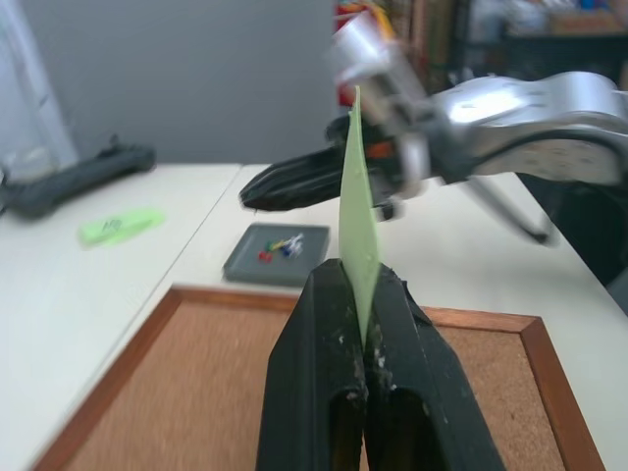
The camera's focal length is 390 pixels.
dark grey tray position in the image:
246,265
pixel 187,330 camera distance:
29.2 centimeters.
pixel 35,195 camera distance:
49.0 centimeters.
